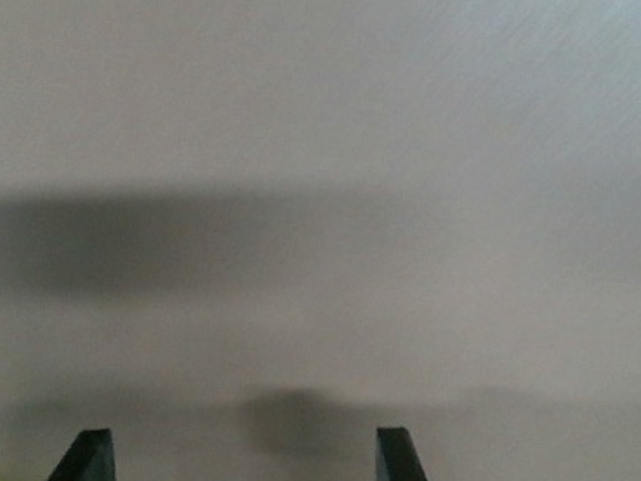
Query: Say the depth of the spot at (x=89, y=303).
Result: 197 millimeters
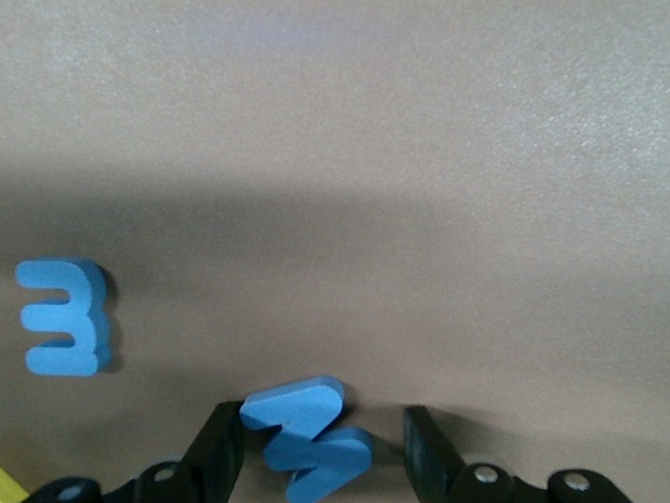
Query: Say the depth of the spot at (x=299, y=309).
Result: 147 millimeters
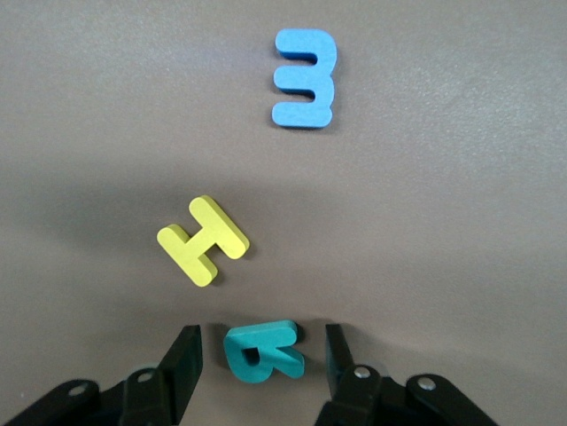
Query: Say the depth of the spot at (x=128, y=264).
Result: 163 millimeters
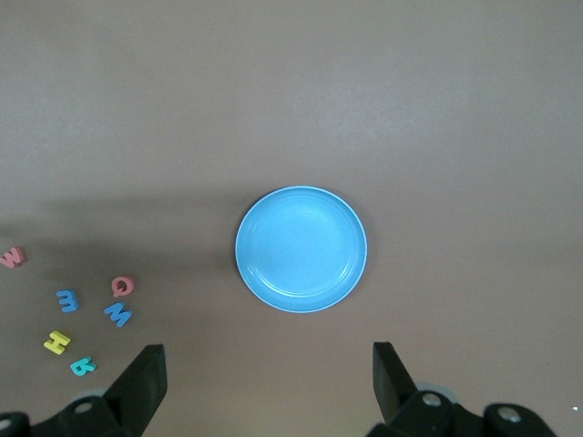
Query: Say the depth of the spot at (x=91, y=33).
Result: 500 millimeters
